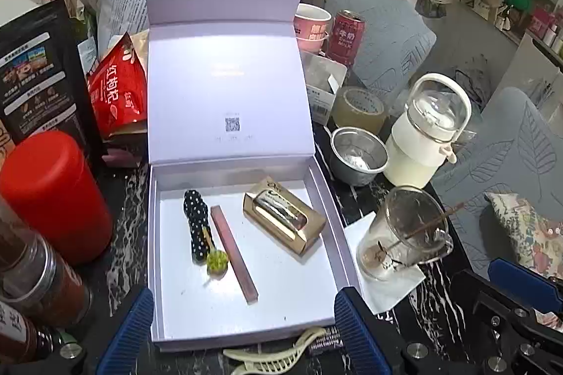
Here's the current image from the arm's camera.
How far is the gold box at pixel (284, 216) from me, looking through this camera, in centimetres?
Somewhere near 36.3 centimetres.
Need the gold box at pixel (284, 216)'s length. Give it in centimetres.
It comes to about 10.3 centimetres.
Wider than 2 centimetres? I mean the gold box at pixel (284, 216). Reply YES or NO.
YES.
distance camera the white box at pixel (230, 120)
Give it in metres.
Roughly 0.387 metres from the viewpoint.
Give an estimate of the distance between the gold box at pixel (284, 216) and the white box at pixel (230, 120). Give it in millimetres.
About 144 millimetres apart.
